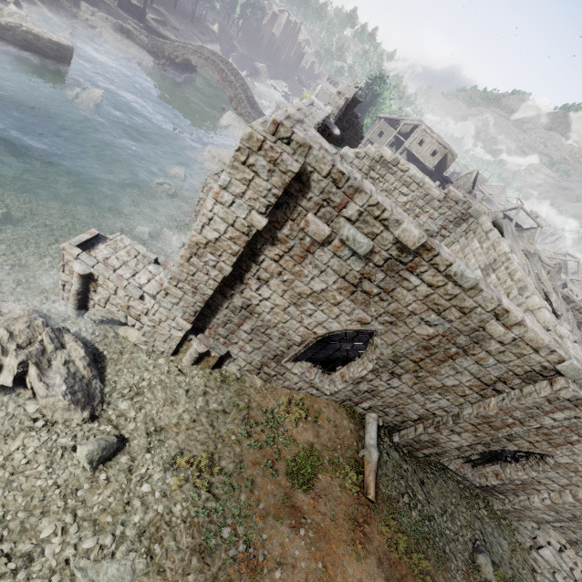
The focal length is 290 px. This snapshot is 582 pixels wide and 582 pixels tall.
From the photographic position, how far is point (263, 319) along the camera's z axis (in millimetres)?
8953

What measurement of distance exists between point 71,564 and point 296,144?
10.0 metres

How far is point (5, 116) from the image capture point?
57.7ft

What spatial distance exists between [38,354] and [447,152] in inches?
1961

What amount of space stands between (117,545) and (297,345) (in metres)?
6.36

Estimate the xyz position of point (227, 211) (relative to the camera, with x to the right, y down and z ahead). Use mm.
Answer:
(-1481, -1868, 6824)

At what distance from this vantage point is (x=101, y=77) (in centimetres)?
2670

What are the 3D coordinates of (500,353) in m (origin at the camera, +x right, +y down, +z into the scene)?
(5.44, 1.62, 7.59)

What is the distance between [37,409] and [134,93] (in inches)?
1272

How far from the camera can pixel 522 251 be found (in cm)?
1383

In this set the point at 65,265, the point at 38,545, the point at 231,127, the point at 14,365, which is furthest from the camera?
the point at 231,127

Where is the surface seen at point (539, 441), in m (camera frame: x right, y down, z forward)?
(7.86, 4.77, 9.23)

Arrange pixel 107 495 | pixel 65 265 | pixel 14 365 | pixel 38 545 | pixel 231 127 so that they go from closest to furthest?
1. pixel 38 545
2. pixel 107 495
3. pixel 14 365
4. pixel 65 265
5. pixel 231 127

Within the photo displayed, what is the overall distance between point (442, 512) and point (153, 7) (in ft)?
225

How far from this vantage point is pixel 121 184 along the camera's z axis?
18687 mm

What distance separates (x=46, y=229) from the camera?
13516 mm

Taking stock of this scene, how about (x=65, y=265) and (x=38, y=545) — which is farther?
(x=65, y=265)

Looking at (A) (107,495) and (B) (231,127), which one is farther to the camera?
(B) (231,127)

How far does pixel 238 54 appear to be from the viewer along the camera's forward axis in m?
73.5

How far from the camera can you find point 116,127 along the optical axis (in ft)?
76.6

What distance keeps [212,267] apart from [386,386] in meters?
6.54

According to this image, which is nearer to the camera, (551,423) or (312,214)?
(312,214)

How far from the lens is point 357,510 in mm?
7947
